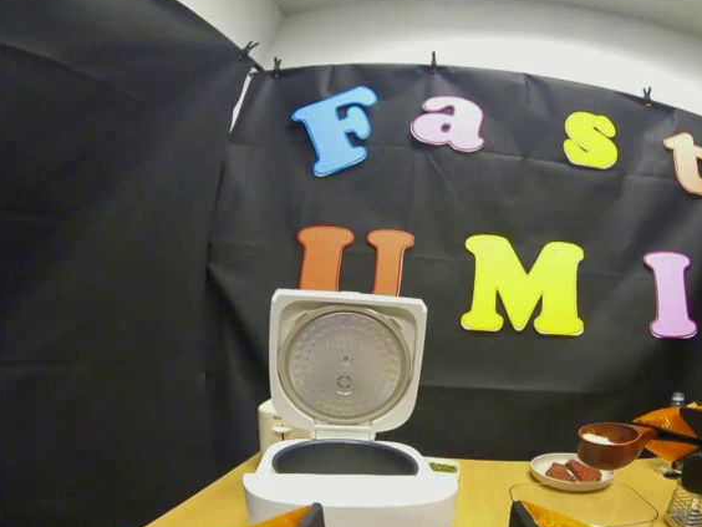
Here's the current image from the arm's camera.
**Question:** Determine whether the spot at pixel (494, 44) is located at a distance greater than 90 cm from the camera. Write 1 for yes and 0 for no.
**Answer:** 1

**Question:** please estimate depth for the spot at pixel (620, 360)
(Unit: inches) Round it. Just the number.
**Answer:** 33

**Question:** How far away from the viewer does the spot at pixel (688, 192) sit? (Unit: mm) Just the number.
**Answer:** 875

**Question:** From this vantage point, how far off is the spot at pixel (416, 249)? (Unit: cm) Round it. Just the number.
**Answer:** 105

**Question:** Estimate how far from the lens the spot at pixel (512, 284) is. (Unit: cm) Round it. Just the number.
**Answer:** 97

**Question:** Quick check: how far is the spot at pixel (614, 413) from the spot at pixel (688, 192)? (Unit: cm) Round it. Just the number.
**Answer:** 81

